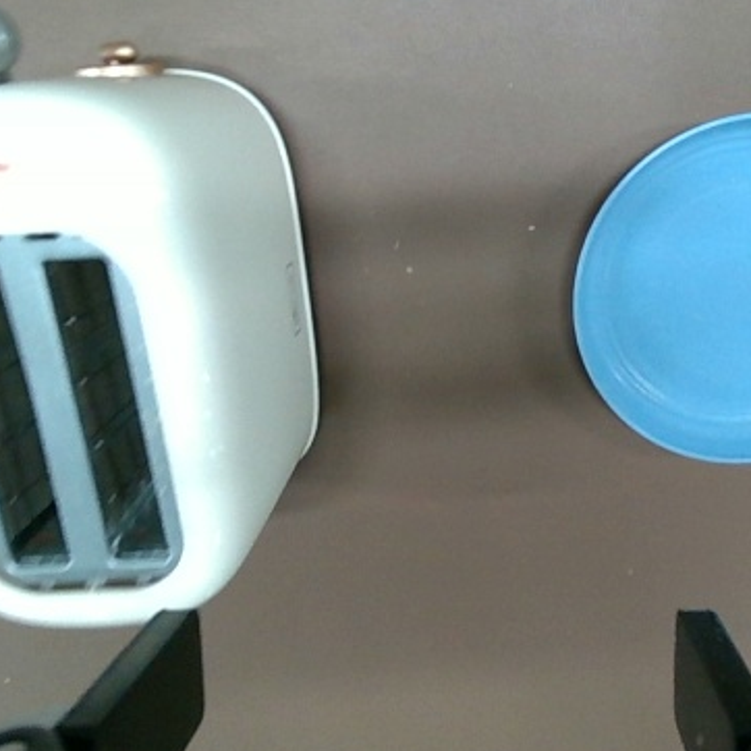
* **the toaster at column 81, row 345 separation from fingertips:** 0.218 m
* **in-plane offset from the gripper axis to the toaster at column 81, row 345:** left by 0.150 m / up by 0.040 m
